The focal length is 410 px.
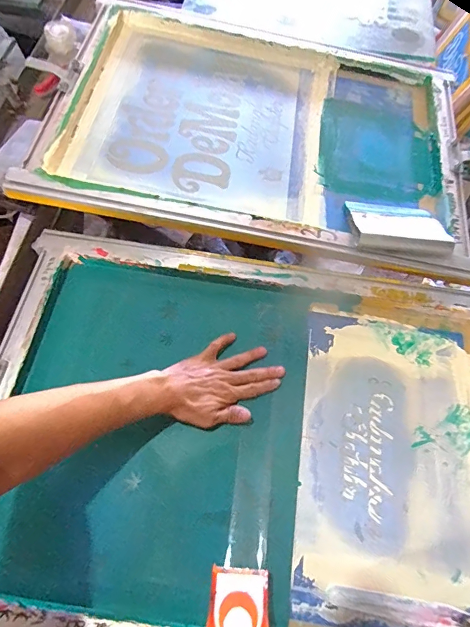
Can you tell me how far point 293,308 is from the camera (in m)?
0.644

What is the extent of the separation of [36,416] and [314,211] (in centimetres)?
53.8

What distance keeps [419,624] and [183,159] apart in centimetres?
75.0

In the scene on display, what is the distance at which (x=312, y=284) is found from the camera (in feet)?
2.117

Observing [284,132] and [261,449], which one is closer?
[261,449]

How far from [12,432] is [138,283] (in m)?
0.326

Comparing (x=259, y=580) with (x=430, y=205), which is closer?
(x=259, y=580)

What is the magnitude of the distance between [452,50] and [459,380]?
7.293 feet

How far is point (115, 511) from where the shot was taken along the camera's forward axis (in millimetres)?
507

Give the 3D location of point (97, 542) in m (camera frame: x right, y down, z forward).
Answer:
(-0.170, 0.285, 0.493)

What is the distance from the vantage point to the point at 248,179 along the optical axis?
2.422ft

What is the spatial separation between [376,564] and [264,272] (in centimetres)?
42.6

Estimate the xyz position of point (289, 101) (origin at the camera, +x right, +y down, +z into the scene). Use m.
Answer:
(0.112, -0.434, 0.852)

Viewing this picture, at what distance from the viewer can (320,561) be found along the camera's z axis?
48.5 centimetres

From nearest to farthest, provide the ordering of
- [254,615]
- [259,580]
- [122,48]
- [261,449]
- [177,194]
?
[254,615] → [259,580] → [261,449] → [177,194] → [122,48]

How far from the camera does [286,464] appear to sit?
1.751ft

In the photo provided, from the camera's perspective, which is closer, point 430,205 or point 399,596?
point 399,596

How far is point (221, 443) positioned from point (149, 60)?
0.779 meters

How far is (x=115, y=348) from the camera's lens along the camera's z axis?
0.608 metres

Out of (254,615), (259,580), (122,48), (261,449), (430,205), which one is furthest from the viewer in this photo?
(122,48)

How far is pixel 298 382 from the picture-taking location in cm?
59.2

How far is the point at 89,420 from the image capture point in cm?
42.0

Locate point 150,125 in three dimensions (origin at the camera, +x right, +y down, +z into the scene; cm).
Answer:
(-15.4, -34.2, 75.8)
